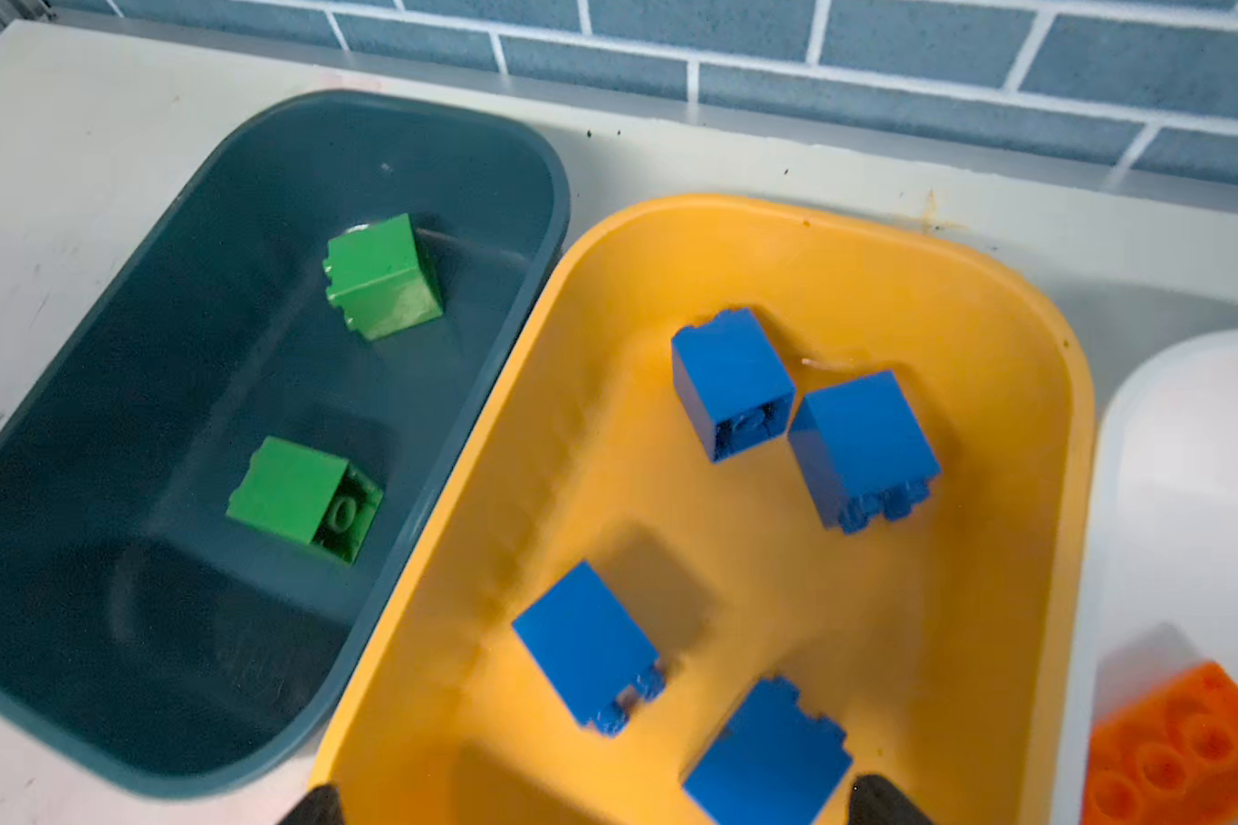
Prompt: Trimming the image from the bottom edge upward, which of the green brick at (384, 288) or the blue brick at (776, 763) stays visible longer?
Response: the green brick

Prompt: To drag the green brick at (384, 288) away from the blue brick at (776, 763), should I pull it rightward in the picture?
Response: no

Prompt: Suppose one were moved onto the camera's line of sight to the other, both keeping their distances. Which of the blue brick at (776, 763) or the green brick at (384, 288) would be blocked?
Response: the green brick

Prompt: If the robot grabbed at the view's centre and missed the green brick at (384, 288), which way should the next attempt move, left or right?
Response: left

